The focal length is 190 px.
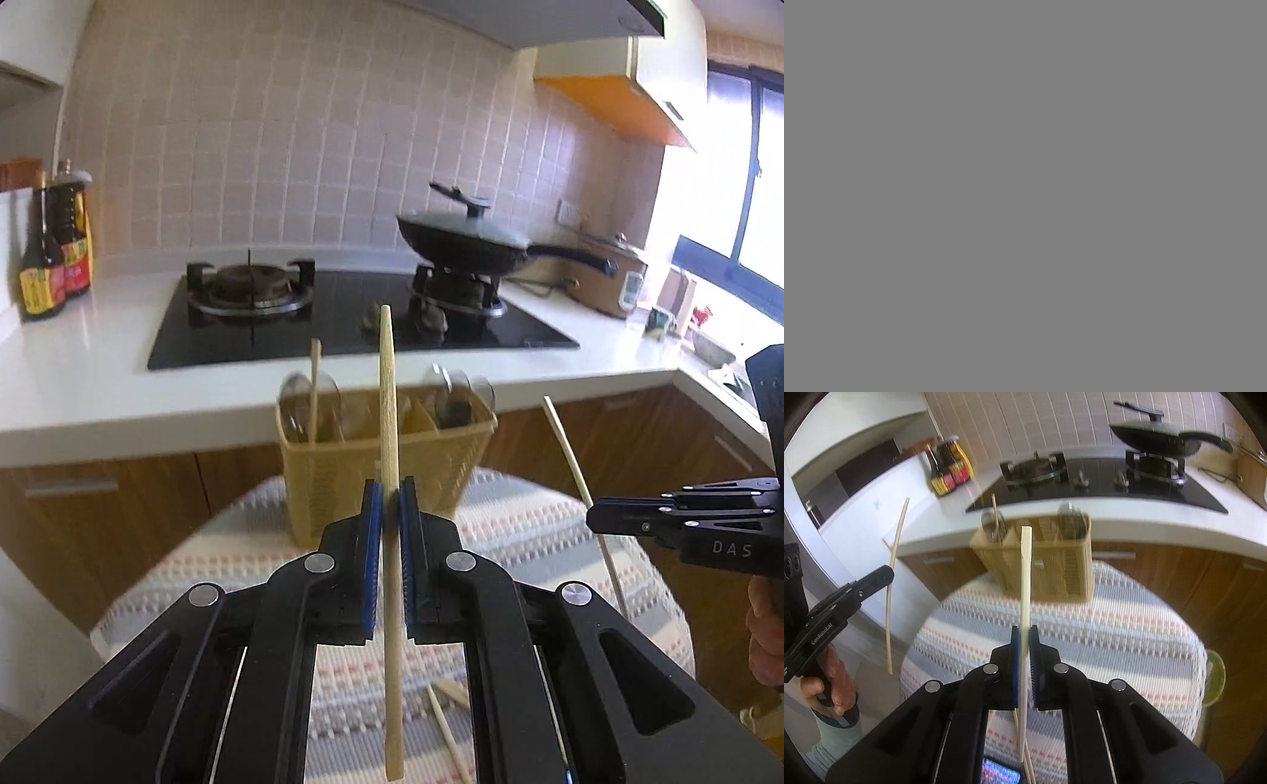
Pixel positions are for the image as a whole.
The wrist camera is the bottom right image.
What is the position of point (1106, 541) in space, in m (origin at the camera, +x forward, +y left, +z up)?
(0.340, -0.165, 0.094)

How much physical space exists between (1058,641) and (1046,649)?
21.4cm

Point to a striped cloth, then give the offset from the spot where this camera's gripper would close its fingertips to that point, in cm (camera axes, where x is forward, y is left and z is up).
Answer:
(1116, 633), offset (14.1, -14.9, -3.7)

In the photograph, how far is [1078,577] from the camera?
274mm

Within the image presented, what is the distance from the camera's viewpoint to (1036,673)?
79 millimetres

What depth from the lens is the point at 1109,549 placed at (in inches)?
14.10

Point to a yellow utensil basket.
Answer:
(1050,569)

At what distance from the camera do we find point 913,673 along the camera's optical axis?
1.099 ft

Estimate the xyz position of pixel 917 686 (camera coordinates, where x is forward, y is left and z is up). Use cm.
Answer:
(31.3, 23.3, -21.3)

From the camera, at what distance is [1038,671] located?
7.9cm

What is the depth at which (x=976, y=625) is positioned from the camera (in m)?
0.370

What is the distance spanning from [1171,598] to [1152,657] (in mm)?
308

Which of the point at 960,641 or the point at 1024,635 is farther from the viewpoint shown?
the point at 960,641

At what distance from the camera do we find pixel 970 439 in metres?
0.681

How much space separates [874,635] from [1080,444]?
132.6 centimetres

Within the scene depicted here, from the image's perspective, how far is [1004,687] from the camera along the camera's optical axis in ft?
0.235

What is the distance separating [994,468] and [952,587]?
641 millimetres

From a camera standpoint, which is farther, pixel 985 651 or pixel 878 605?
pixel 878 605

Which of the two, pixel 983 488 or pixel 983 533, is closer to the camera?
pixel 983 533
